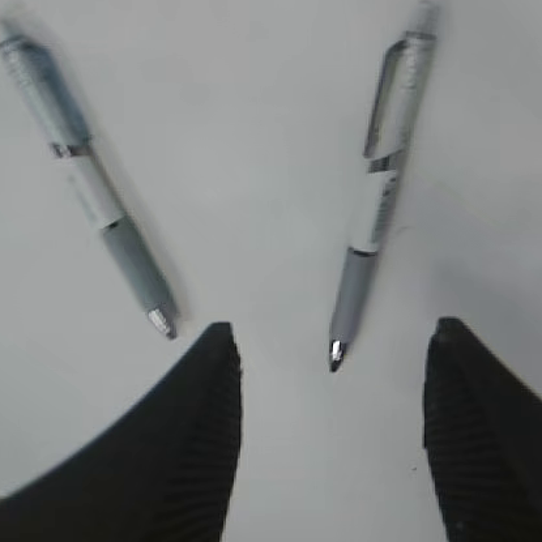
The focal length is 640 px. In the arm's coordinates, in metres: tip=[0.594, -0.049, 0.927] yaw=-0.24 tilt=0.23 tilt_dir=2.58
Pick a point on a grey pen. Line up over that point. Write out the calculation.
Grey pen: pixel (29, 62)
Spot straight below the gripper: (396, 155)
Error right in the image ≈ -0.149 m
Error up in the image ≈ 0.028 m
Image right, in the arm's axes = (cos(yaw), sin(yaw)) = (cos(-0.24), sin(-0.24)) = (0.971, -0.238)
Image up, in the arm's axes = (-sin(yaw), cos(yaw)) = (0.238, 0.971)
Move = error right * image right + error up * image up = -0.149 * (0.971, -0.238) + 0.028 * (0.238, 0.971) = (-0.138, 0.063) m
Goal = tip + move = (0.594, -0.049) + (-0.138, 0.063) = (0.456, 0.014) m
Length of the move = sqrt((-0.138)^2 + 0.063^2) = 0.152 m
Lined up to begin with (within 0.02 m)? 0.152 >= 0.02, so no
